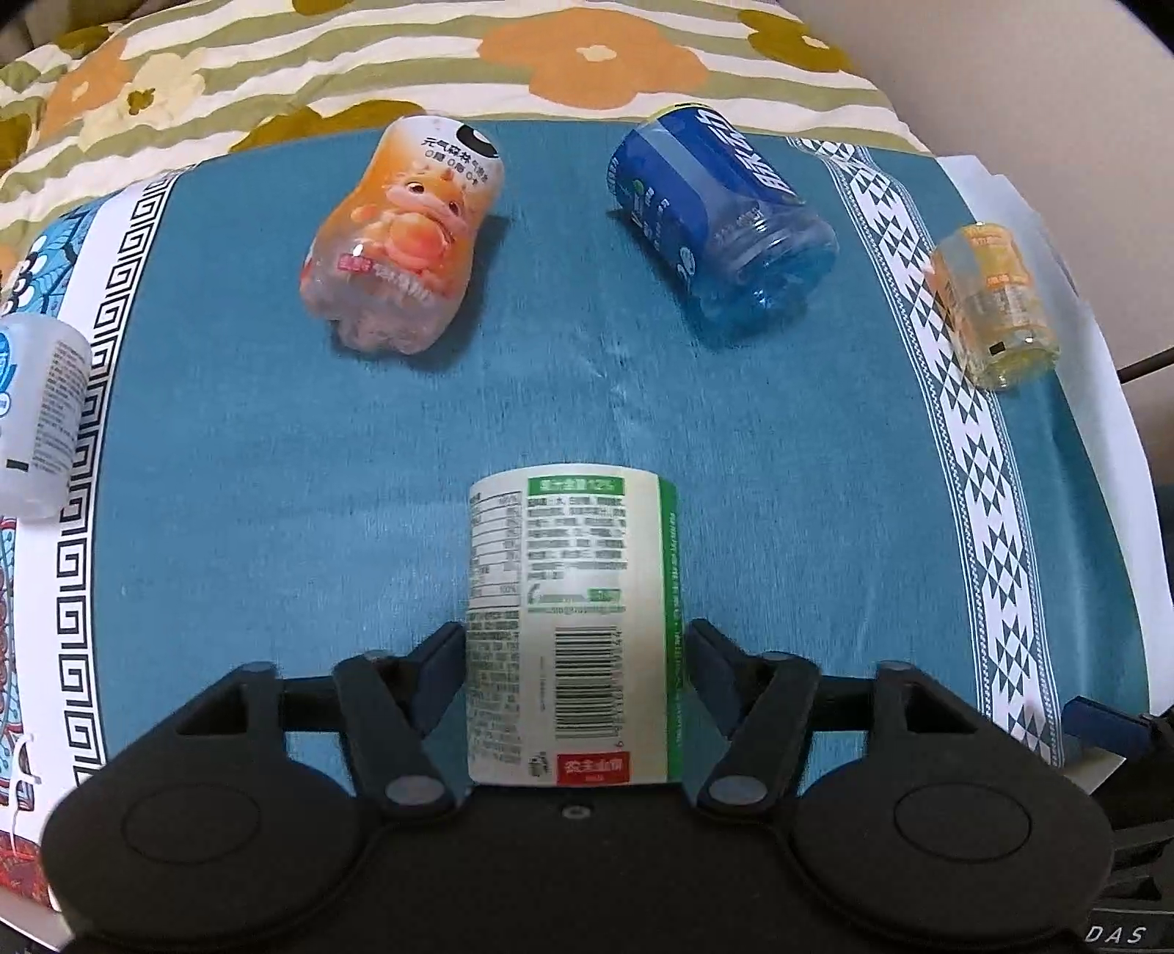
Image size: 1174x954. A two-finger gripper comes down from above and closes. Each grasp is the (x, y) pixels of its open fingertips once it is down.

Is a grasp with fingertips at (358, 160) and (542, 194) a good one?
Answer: Yes

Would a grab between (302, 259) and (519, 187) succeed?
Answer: Yes

